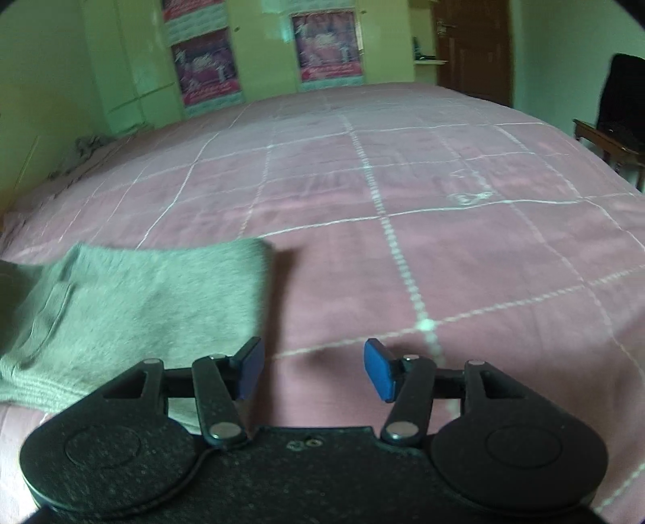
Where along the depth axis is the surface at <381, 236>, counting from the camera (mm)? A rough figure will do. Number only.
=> 277
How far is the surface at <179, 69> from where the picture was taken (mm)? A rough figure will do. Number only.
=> 1377
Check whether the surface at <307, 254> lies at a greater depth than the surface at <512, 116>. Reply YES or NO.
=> NO
